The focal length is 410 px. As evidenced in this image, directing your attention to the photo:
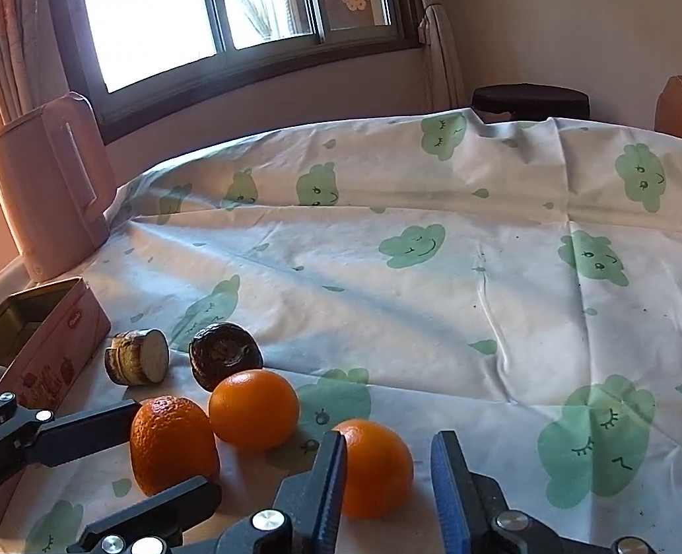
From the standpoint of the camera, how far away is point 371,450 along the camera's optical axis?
0.125 m

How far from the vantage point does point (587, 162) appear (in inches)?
10.86

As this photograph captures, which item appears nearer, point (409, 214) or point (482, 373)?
point (482, 373)

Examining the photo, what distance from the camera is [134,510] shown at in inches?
3.81

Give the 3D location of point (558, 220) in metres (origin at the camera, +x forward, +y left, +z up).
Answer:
(0.274, -0.162, 0.048)

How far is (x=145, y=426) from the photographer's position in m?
0.133

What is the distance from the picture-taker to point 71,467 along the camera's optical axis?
0.566 feet

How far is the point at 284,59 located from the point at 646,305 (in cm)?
162.1

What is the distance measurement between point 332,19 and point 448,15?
2.804 ft

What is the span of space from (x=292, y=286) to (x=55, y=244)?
38.2 centimetres

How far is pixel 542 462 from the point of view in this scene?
125 millimetres

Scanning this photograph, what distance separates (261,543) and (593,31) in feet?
8.122

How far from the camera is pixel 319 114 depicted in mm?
1673

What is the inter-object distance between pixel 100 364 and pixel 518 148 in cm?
36.1

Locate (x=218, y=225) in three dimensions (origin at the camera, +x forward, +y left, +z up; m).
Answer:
(0.382, 0.119, 0.052)

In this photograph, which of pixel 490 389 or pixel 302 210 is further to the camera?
pixel 302 210

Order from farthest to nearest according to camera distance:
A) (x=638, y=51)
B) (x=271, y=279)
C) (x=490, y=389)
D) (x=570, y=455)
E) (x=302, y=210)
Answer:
(x=638, y=51), (x=302, y=210), (x=271, y=279), (x=490, y=389), (x=570, y=455)

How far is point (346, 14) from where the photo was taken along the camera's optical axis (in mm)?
1761

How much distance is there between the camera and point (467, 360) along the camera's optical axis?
0.181 metres

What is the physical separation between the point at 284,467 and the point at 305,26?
194.0cm

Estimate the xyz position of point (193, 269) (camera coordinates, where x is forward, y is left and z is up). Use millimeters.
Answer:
(320, 122, 9)

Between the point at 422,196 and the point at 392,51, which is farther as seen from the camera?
the point at 392,51

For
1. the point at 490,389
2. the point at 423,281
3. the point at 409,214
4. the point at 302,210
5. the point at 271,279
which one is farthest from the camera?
the point at 302,210
